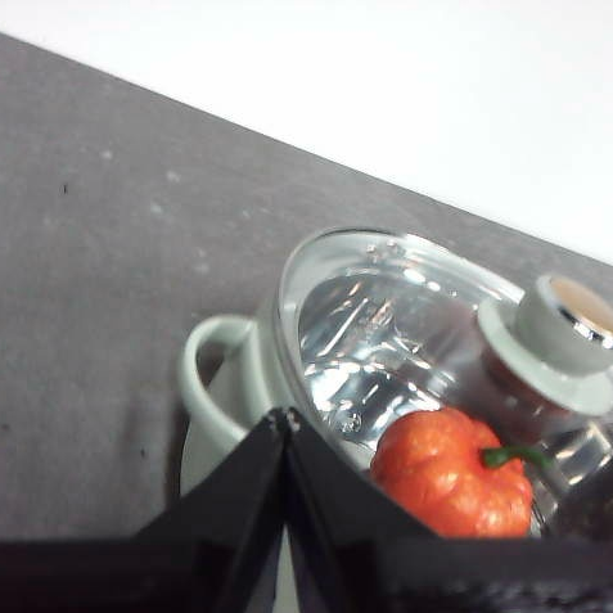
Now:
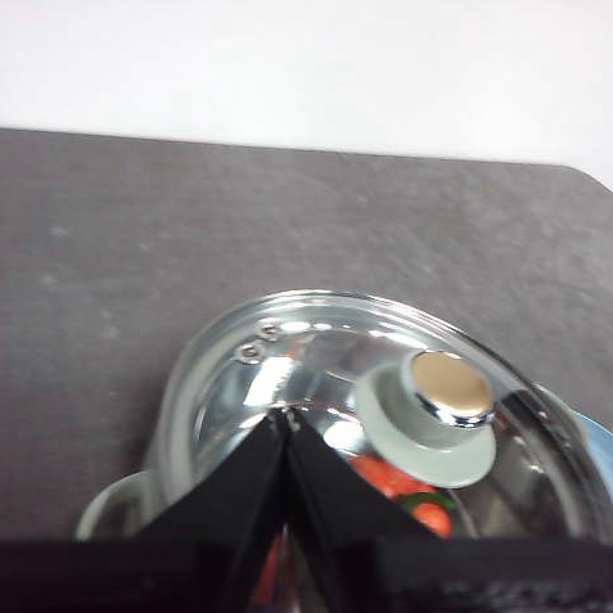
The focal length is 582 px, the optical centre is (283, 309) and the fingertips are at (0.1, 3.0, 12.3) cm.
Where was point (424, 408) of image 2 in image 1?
[563, 316]
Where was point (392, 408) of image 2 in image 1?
[519, 327]
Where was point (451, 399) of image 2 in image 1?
[589, 318]
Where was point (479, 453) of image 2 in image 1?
[598, 390]
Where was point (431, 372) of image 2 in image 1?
[568, 292]
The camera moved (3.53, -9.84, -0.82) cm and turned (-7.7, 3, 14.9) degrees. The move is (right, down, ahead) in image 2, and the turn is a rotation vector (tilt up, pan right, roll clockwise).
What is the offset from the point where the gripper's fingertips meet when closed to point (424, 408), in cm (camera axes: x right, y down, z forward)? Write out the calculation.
Same point in image 1: (563, 316)
Lens distortion: small
Without the rotation = (563, 316) rotated by (7.7, -3, -14.9) degrees = (513, 171)
Parallax in y = 171 - 408 = -237 px
Pixels from centre = 171 - 309 = -138 px
Depth = (focal length * move down - pixels from centre * move ahead) / parallax = (582 * (-9.84) - (-138) * (-0.82)) / (-237) = (-5726.88 - 113.16) / (-237) = -5840.04 / (-237) = 24.6 cm
Right of the camera = (x - centre x) * depth / focal length = (424 - 283) * 24.6 / 582 = 6.0 cm
Down from the camera = (y - centre y) * depth / focal length = (408 - 309) * 24.6 / 582 = 4.2 cm
Offset = (right, down, depth) - fingertips = (6.0, 4.2, 24.6) - (0.1, 3.0, 12.3) = (5.9, 1.2, 12.3) cm
Between the fingers? no
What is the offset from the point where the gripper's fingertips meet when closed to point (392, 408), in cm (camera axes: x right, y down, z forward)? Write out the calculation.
Same point in image 1: (519, 327)
Lens distortion: small
Without the rotation = (519, 327) rotated by (7.7, -3, -14.9) degrees = (474, 193)
Parallax in y = 193 - 408 = -215 px
Pixels from centre = 193 - 309 = -116 px
Depth = (focal length * move down - pixels from centre * move ahead) / parallax = (582 * (-9.84) - (-116) * (-0.82)) / (-215) = (-5726.88 - 95.12) / (-215) = -5822 / (-215) = 27.1 cm
Right of the camera = (x - centre x) * depth / focal length = (392 - 283) * 27.1 / 582 = 5.1 cm
Down from the camera = (y - centre y) * depth / focal length = (408 - 309) * 27.1 / 582 = 4.6 cm
Offset = (right, down, depth) - fingertips = (5.1, 4.6, 27.1) - (0.1, 3.0, 12.3) = (5.0, 1.6, 14.8) cm
Between the fingers? no
